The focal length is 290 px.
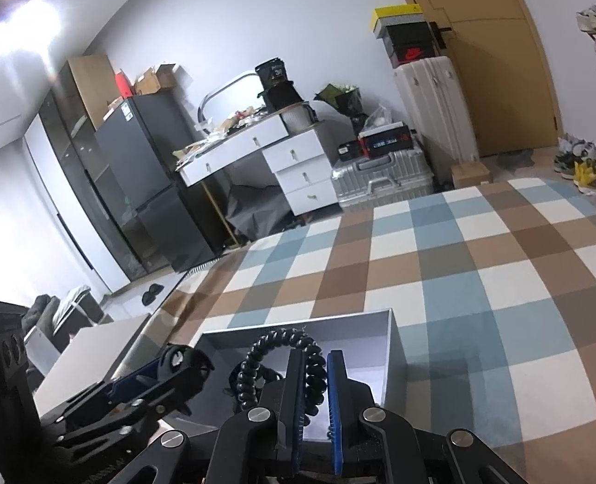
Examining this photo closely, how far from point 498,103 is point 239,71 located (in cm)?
183.9

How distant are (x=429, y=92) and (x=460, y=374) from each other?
4.722 feet

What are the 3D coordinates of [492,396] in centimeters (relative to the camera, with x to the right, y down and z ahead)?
(13.6, 10.3, 14.2)

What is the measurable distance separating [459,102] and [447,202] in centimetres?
116.3

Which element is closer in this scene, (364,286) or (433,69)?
(364,286)

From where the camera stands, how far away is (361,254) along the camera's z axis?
0.39 meters

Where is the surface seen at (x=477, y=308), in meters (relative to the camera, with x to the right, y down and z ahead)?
(0.164, 0.056, 0.217)

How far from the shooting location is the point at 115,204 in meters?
2.19

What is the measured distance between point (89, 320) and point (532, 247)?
2.00 metres

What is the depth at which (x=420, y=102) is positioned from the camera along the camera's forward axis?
123.4 centimetres

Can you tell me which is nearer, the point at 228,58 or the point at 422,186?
the point at 422,186

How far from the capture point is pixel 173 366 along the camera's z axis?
6.79 inches

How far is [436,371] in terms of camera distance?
7.29 inches

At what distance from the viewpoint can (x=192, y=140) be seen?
2149 mm

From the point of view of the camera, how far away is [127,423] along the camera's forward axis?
0.356 feet

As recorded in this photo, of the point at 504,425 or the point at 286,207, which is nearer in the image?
the point at 504,425

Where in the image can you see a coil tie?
(283, 360)

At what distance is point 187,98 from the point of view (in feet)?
6.61
